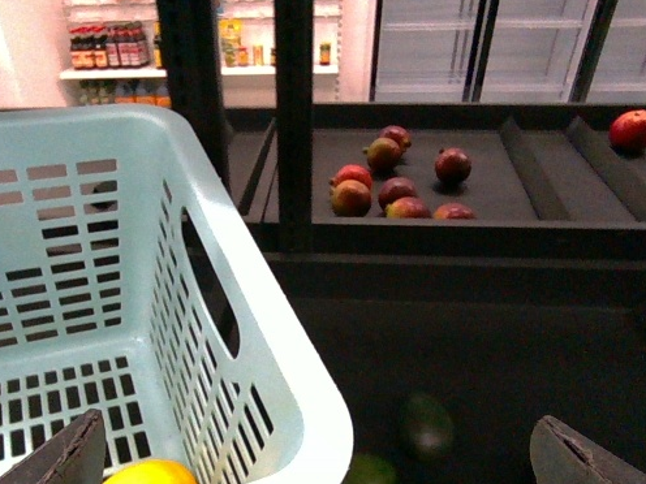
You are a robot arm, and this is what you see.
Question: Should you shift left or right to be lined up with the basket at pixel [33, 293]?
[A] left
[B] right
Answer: [A]

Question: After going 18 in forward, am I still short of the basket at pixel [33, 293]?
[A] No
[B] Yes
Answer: [A]

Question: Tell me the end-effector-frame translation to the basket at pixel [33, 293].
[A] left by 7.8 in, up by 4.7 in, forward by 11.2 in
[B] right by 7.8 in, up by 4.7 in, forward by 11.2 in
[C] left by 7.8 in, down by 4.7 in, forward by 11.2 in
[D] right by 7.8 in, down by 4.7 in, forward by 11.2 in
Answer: [C]

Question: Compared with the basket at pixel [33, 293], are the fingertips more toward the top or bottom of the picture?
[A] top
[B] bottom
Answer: [B]

